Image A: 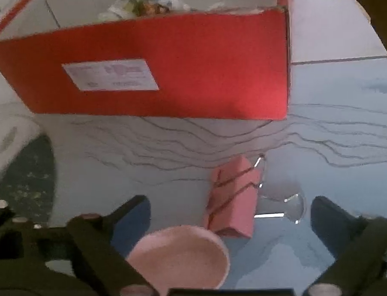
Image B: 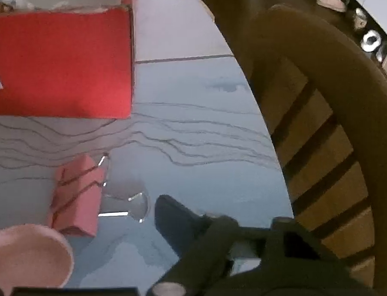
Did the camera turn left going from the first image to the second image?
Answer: No.
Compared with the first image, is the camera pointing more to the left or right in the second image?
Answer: Right.
